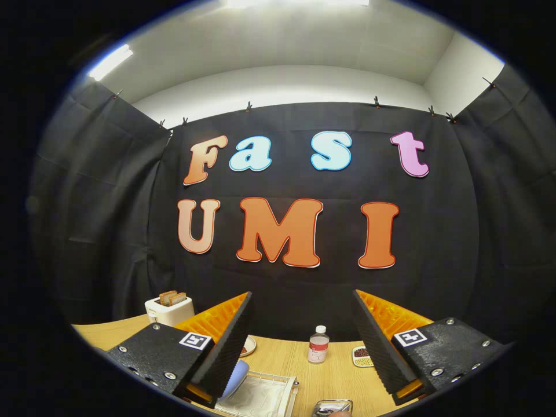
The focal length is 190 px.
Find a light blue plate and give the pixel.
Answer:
[236,377]

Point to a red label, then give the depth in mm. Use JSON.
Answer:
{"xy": [319, 347], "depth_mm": 377}

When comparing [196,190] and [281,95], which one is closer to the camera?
[196,190]

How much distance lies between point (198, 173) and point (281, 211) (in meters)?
0.53

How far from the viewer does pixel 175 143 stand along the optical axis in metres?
1.08

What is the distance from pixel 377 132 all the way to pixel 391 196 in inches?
15.26

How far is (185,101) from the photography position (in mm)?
1318

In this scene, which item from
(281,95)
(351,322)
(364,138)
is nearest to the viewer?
(351,322)

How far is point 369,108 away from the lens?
0.82 metres

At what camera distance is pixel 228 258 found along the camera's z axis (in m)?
0.77

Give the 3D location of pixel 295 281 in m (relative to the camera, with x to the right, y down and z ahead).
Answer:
(0.059, 0.319, 0.671)

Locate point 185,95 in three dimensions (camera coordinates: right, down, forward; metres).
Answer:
(-0.963, -1.277, 1.375)

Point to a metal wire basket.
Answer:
(333, 407)

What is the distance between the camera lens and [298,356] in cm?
44.1

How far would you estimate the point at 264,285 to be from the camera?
696 millimetres

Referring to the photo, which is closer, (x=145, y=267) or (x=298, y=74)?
(x=145, y=267)

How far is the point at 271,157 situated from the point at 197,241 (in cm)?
56.2

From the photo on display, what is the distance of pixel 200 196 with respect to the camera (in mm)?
892

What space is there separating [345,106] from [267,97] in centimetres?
55.6

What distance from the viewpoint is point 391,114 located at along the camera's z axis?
77.5 centimetres

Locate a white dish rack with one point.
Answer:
(264, 396)

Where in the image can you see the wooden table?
(324, 377)
